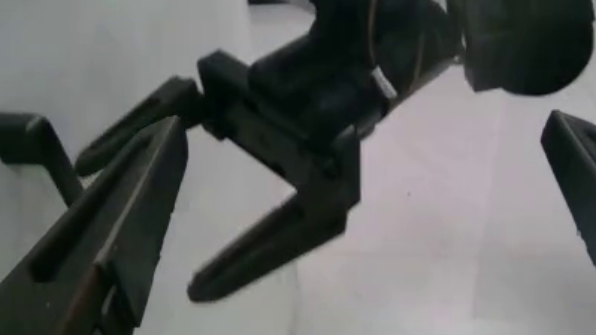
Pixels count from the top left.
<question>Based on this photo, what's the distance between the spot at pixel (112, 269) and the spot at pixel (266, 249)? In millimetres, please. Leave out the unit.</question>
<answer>115</answer>
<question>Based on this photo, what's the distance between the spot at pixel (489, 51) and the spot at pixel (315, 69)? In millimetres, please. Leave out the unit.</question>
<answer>99</answer>
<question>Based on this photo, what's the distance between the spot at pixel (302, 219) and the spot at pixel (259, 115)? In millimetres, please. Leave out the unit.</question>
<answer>56</answer>
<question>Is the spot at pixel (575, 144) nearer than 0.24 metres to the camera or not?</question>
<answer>Yep</answer>
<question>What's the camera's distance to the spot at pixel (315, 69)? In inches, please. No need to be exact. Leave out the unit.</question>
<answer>9</answer>
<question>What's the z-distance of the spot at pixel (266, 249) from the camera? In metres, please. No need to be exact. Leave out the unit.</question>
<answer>0.20</answer>
